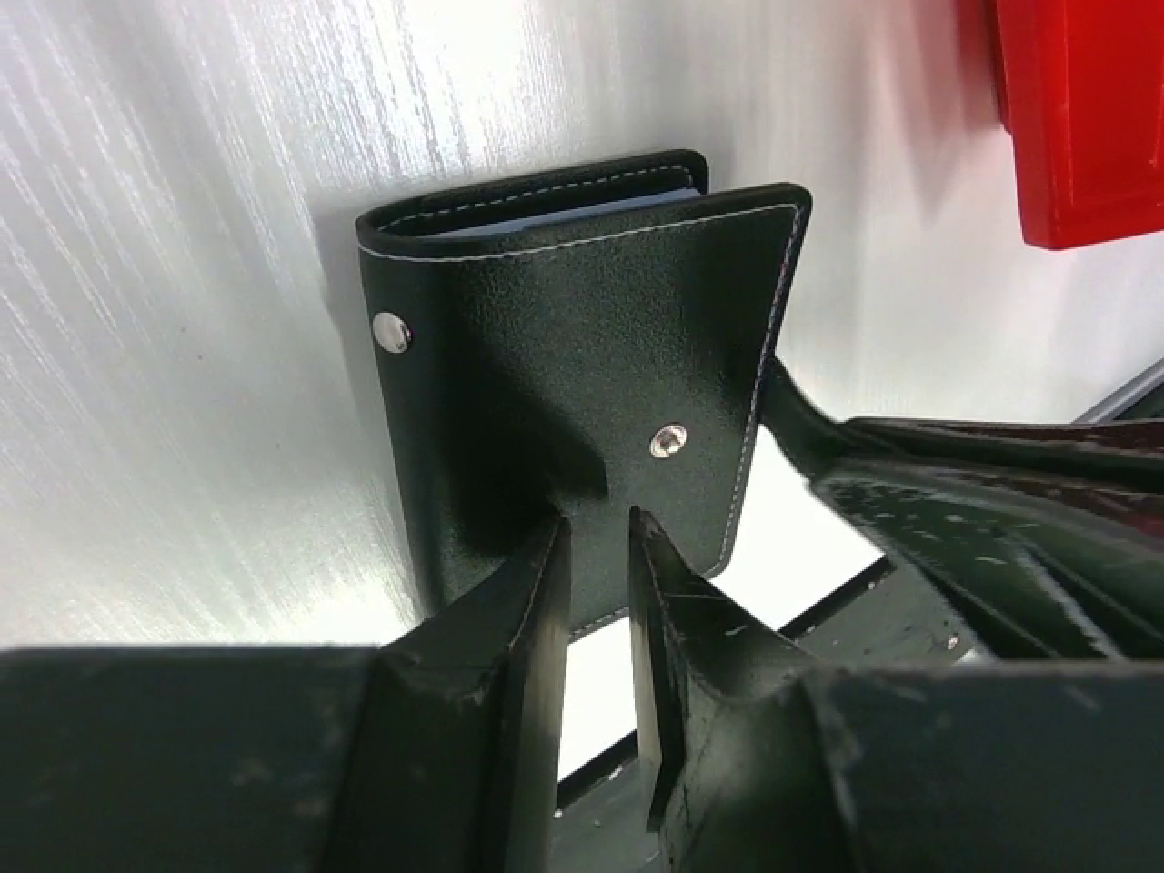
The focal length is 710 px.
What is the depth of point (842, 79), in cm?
15.3
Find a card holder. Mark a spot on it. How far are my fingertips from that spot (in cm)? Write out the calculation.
Where the fingertips would meet: pixel (595, 529), depth ≈ 14.9 cm
Card holder: pixel (584, 326), depth ≈ 12.4 cm
Forward = object depth - fingertip depth = 12.4 - 14.9 = -2.5 cm
Right of the fingertips ≈ -0.2 cm
Down from the fingertips ≈ -3.8 cm
Total distance = √(forward² + right² + down²) = √((-2.5)² + (-0.2)² + (-3.8)²) = 4.6 cm
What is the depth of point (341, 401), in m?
0.12
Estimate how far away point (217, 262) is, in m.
0.10
